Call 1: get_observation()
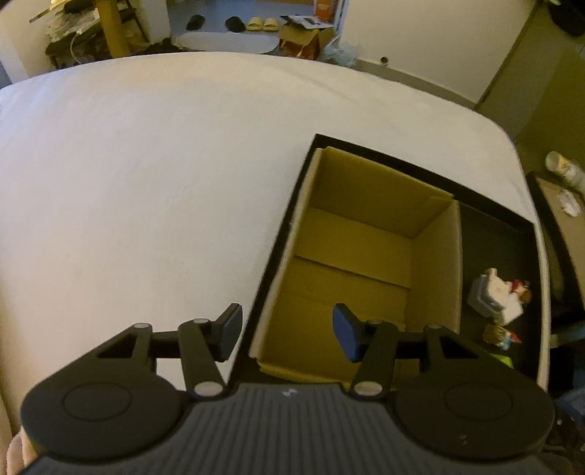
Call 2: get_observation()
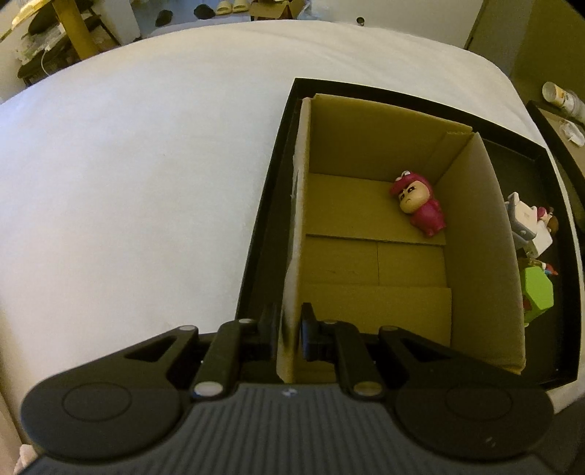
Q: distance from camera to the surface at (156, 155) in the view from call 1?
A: ~36.0cm.
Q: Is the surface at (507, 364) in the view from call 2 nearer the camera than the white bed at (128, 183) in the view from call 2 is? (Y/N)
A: Y.
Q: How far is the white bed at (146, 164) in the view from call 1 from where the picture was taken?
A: ~35.2cm.
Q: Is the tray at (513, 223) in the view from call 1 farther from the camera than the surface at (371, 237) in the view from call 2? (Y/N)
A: Y.
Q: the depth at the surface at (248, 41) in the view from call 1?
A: ~121.0cm.
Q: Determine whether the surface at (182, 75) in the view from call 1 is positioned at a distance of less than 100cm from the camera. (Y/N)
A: Y.
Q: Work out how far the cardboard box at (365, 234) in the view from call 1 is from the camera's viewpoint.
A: ~30.9cm.
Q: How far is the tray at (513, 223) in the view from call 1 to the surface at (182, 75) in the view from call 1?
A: ~68.1cm.
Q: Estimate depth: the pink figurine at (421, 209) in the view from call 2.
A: ~20.7cm.
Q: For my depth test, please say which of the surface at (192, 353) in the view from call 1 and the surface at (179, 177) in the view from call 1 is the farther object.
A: The surface at (179, 177) in the view from call 1.
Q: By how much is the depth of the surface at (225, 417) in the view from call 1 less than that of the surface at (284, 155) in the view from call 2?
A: 21.7cm.
